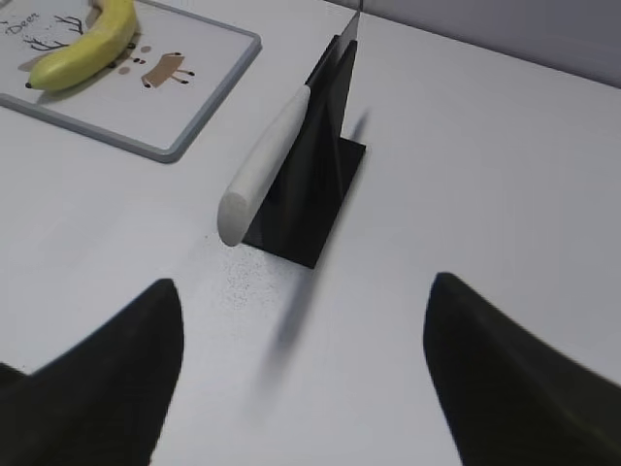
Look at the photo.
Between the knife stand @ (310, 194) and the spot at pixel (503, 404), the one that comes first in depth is the spot at pixel (503, 404).
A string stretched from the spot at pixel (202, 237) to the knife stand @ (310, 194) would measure 0.102 m.
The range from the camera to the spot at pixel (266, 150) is 0.284 m.
